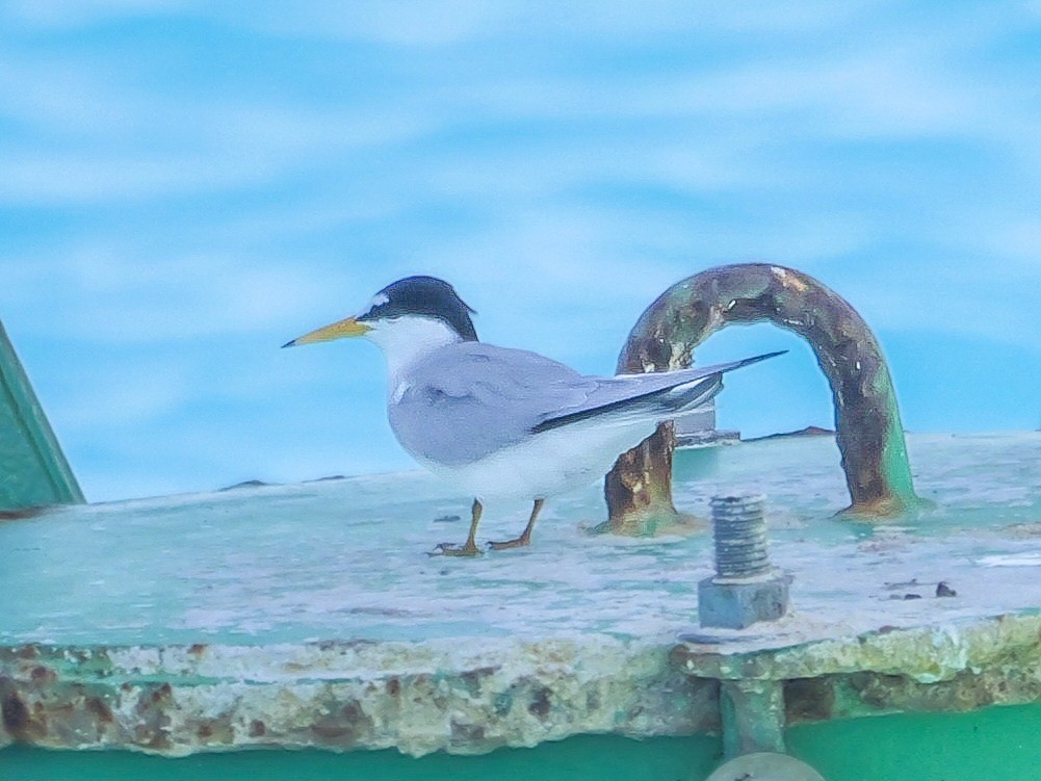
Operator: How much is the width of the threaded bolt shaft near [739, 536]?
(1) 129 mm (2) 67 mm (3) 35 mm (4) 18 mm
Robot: 4
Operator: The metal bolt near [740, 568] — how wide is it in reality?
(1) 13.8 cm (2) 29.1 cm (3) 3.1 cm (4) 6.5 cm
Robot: 3
